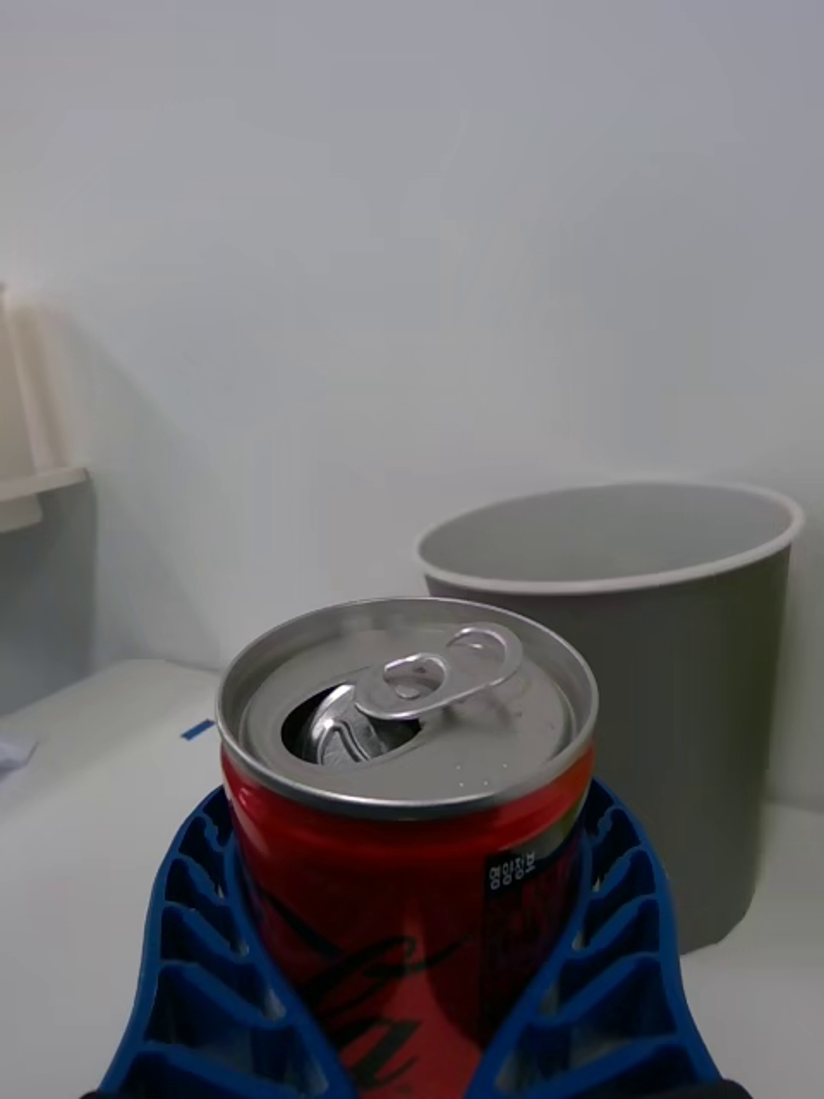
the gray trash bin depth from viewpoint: 28.3 cm.
